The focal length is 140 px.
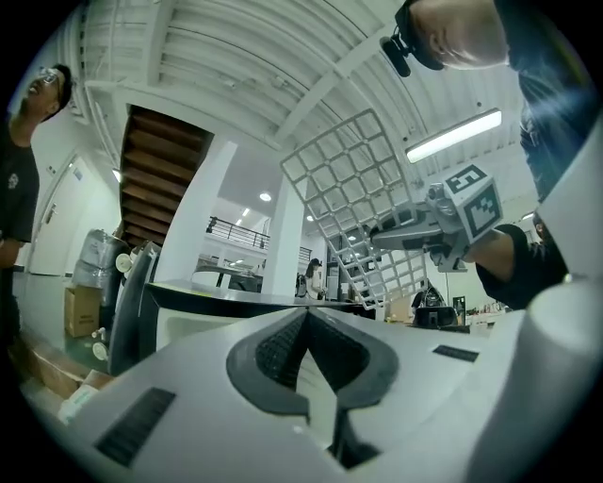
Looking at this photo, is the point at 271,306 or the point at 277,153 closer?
the point at 271,306

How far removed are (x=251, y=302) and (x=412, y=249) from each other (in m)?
0.244

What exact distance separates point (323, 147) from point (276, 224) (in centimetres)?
117.8

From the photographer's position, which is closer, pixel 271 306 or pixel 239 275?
pixel 271 306

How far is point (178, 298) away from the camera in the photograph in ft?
0.405

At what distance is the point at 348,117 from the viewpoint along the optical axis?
3.929ft

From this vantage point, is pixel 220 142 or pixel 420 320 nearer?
pixel 420 320

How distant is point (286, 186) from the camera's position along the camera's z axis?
57.48 inches

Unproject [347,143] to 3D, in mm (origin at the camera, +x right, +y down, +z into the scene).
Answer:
(536, -1160, 1496)

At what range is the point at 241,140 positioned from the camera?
129.4 cm

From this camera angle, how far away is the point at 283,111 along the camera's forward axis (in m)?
1.220

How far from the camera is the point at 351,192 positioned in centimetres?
225.8

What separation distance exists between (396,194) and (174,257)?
2.936 m

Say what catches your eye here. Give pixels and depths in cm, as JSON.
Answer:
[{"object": "shelf", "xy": [354, 188], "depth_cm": 222.7}]

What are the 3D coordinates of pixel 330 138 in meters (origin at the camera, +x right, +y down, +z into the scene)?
(0.325, -1.212, 1.477)

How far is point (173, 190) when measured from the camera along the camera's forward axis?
154.2 cm

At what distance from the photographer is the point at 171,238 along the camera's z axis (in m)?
0.846

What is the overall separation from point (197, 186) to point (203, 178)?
99 millimetres
